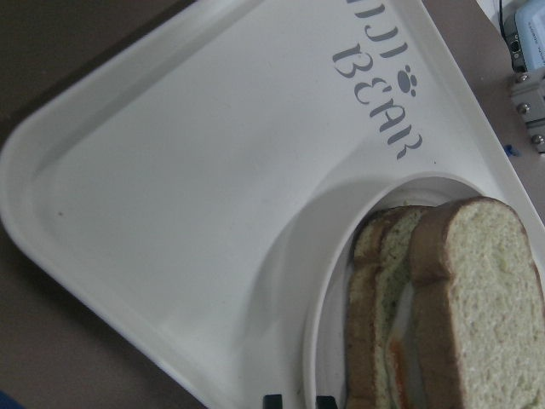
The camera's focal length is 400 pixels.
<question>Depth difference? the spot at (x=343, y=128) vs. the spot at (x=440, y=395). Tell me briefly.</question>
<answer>The spot at (x=343, y=128) is 6.5 cm farther back.</answer>
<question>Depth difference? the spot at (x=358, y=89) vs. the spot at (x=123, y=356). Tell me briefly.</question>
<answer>The spot at (x=358, y=89) is 8.3 cm farther back.</answer>
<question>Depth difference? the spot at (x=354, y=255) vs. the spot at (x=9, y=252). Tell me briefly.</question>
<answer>The spot at (x=354, y=255) is 7.8 cm farther back.</answer>
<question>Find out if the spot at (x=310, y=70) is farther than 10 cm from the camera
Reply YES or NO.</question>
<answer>YES</answer>
